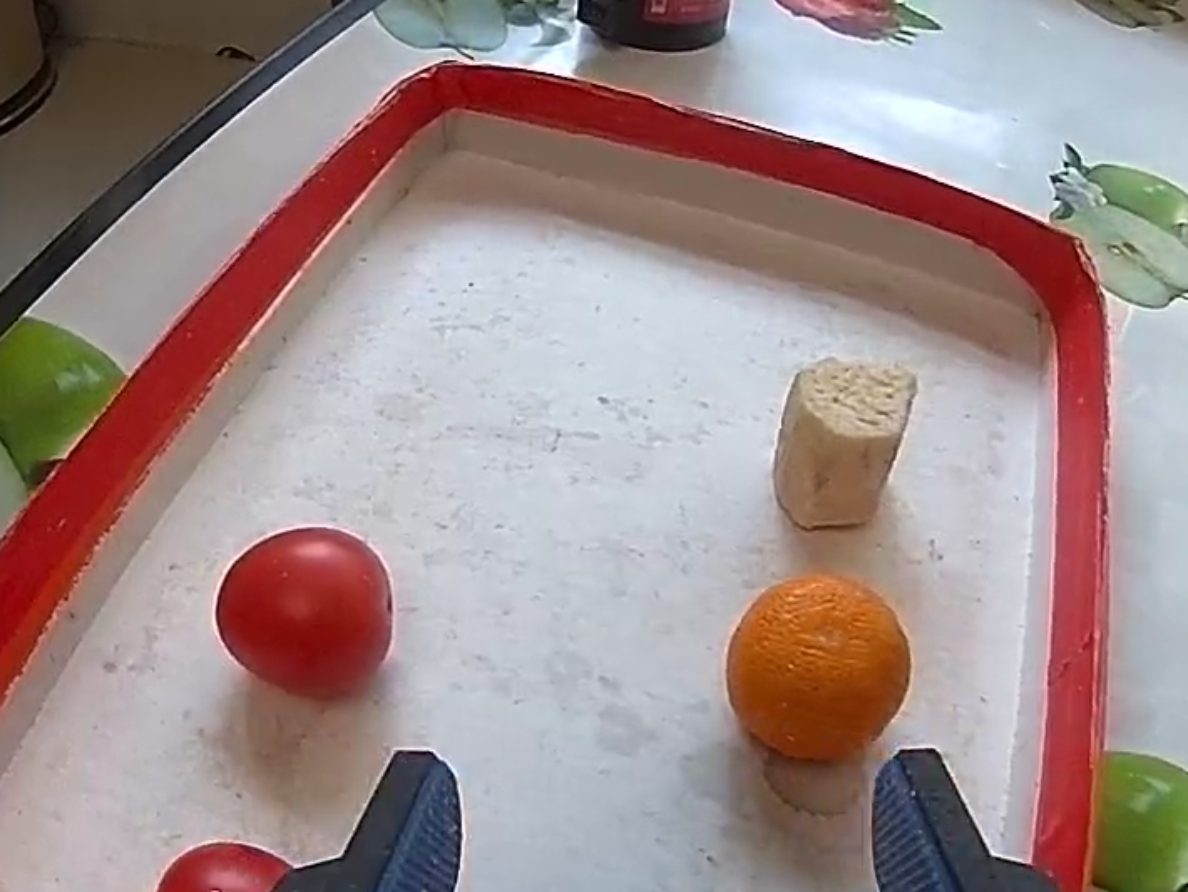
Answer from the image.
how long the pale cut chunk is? 3.9 cm
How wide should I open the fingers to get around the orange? 3.4 cm
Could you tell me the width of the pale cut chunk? 2.6 cm
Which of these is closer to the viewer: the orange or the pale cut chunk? the orange
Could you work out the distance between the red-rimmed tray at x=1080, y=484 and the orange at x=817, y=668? 9.3 cm
